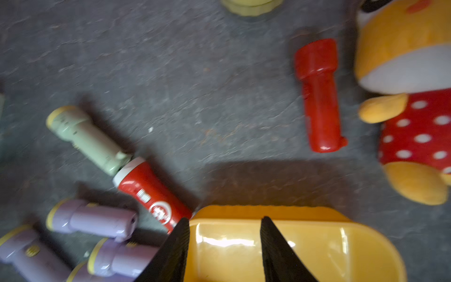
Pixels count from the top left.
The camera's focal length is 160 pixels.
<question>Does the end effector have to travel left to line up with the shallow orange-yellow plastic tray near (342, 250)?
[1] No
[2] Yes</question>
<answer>1</answer>
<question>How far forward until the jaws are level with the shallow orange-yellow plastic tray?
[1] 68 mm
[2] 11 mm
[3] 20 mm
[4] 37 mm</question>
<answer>1</answer>
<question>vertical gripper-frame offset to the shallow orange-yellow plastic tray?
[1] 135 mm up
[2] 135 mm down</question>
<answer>2</answer>
